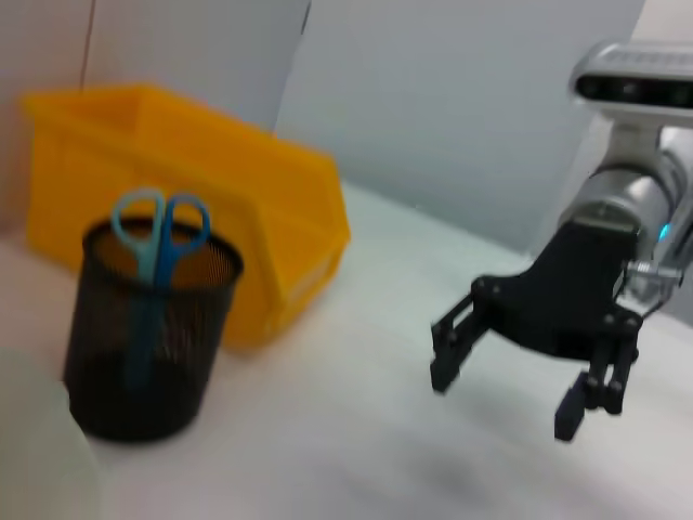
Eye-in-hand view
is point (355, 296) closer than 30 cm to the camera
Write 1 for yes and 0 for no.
0
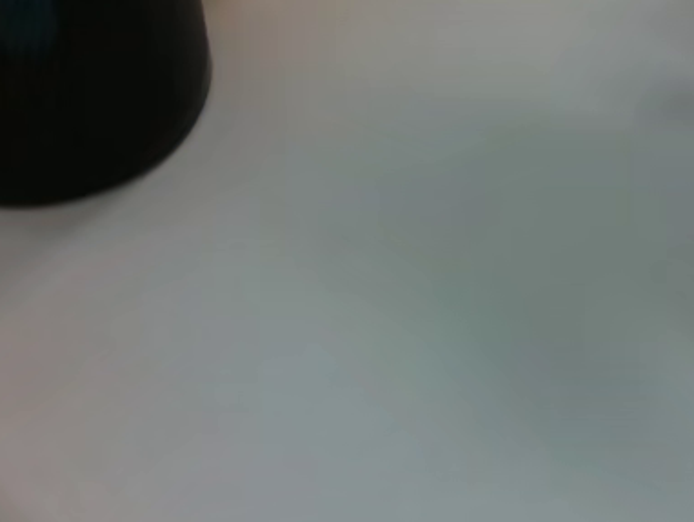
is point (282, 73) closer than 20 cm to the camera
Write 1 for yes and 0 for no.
0
